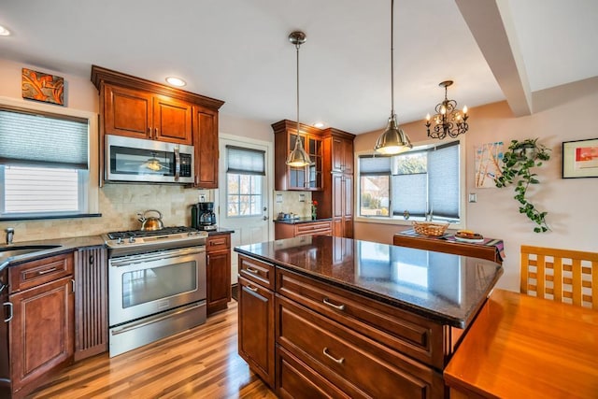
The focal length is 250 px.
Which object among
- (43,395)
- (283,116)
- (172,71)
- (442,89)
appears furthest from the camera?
(283,116)

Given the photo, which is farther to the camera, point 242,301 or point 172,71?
point 172,71

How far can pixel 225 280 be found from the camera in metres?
2.88

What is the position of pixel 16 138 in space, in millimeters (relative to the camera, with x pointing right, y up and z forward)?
(-2413, 519, 2139)

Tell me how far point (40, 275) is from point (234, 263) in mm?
2110

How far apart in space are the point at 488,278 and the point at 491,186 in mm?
2629

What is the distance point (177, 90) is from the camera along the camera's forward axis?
273cm

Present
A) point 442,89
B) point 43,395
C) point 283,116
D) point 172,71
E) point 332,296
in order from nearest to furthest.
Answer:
point 332,296
point 43,395
point 172,71
point 442,89
point 283,116

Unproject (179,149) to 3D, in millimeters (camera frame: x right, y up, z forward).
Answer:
(-1311, 545, 2756)

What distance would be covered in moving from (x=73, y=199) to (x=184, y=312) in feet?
5.11

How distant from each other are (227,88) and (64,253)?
2.09m

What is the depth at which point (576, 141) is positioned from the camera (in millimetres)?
2650

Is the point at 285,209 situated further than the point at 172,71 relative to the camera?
Yes

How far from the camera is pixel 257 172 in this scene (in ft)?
12.8

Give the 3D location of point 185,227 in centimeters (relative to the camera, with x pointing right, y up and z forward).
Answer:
(-135, -33, 297)

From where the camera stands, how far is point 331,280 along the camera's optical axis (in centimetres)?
119

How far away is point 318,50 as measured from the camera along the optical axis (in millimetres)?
2066

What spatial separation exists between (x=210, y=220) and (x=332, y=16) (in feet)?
7.98

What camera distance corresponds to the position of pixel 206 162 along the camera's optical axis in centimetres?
299

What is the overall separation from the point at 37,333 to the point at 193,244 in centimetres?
119

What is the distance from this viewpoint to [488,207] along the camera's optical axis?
326 centimetres

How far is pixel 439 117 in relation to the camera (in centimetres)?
280

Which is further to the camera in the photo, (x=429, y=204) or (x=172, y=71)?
(x=429, y=204)
